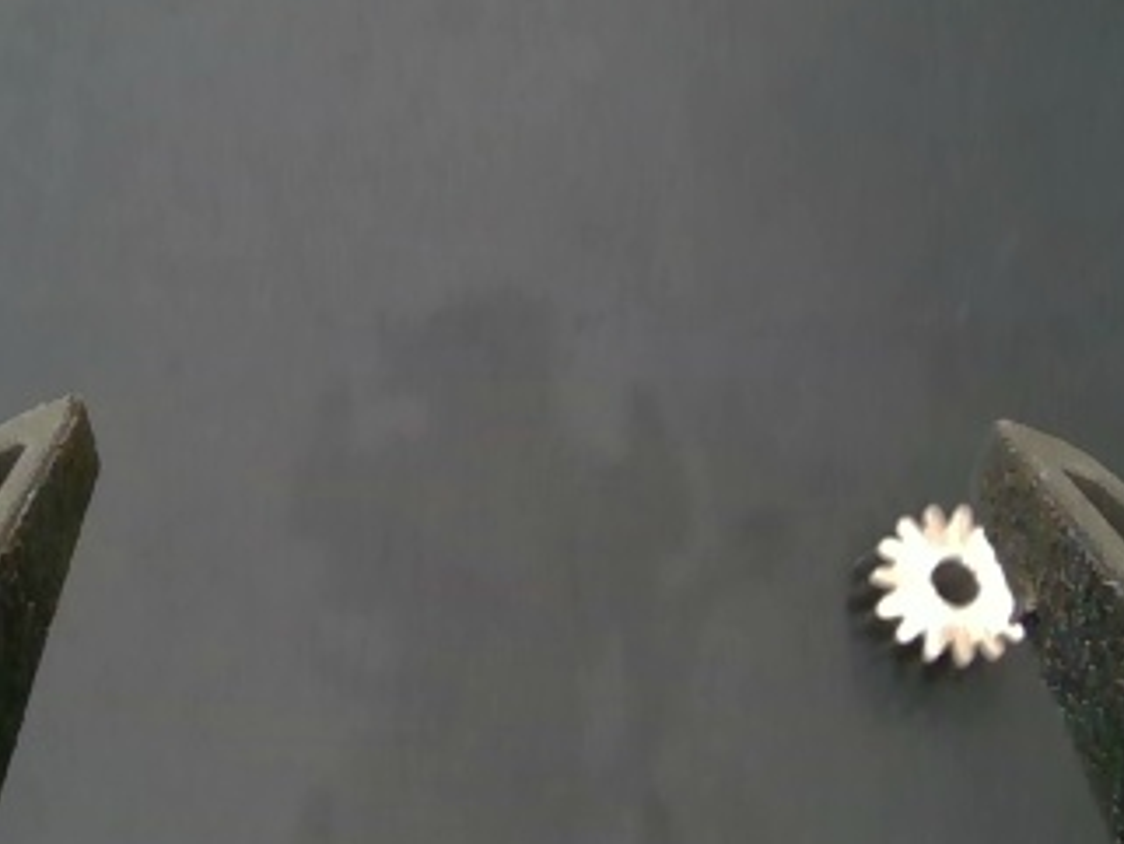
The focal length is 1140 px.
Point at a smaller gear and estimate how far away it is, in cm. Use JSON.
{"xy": [943, 583], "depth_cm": 36.9}
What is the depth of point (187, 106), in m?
0.450
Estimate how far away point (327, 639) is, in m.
0.383
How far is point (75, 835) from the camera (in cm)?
36.7
